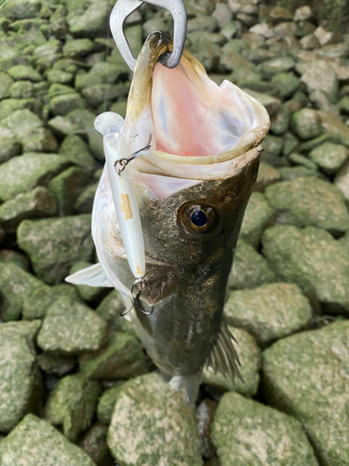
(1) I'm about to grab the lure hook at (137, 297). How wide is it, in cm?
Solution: 1.4 centimetres
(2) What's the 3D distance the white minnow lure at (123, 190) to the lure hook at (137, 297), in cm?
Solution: 7.2 centimetres
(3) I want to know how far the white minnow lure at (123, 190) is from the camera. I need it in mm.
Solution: 236 millimetres
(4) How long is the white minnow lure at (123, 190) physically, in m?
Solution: 0.092 metres
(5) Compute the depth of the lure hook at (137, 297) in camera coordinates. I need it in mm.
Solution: 270 millimetres
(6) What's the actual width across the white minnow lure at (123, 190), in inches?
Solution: 0.4 inches
